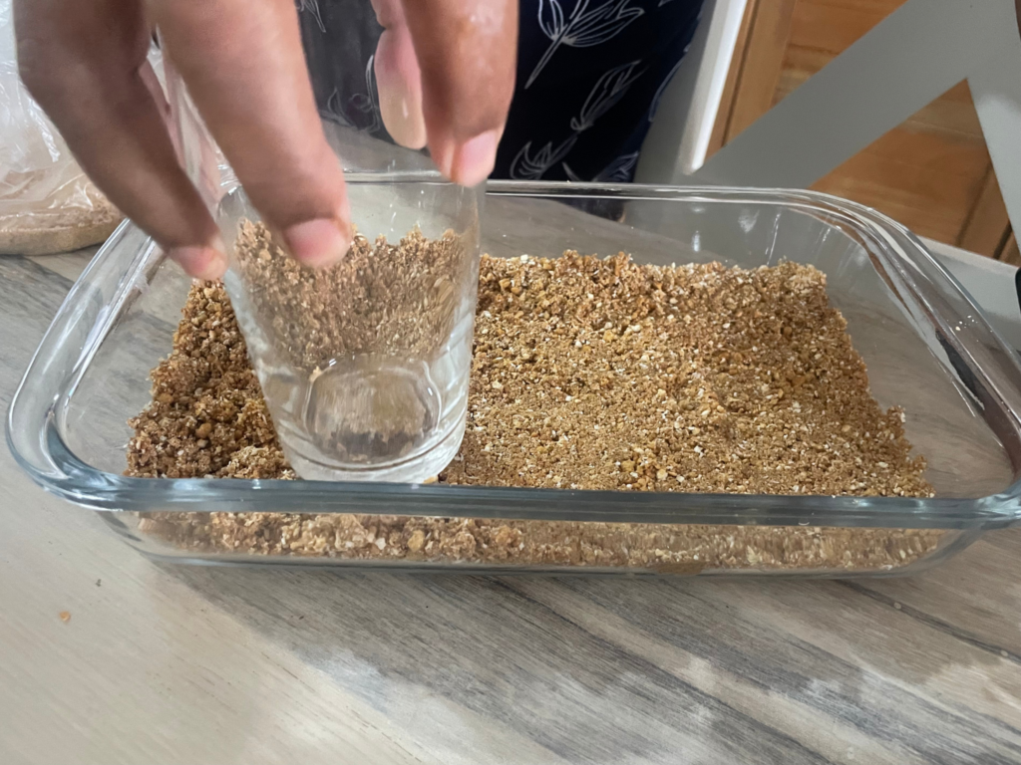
Of pixel [575, 398] and pixel [262, 595], the one in front from the camera's view is pixel [262, 595].
From the look of it, the clear drinking glass is 10 in from the camera.
In this image, the depth of pixel [699, 640] is roughly 10 in.
The straight-line distance between pixel [575, 398] and the clear drinking glass at [355, 310] is 3 in.
